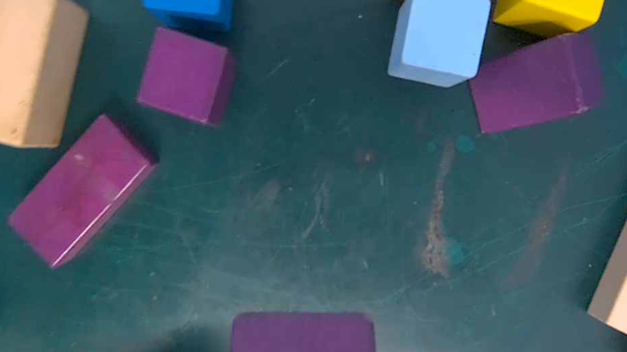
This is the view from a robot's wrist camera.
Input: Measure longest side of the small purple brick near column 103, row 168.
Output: 6.1 cm
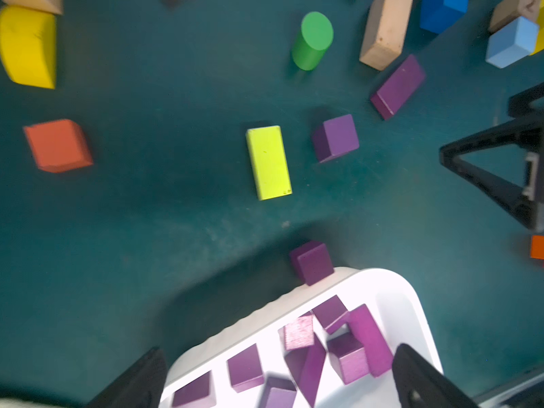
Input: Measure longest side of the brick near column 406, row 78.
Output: 6.2 cm
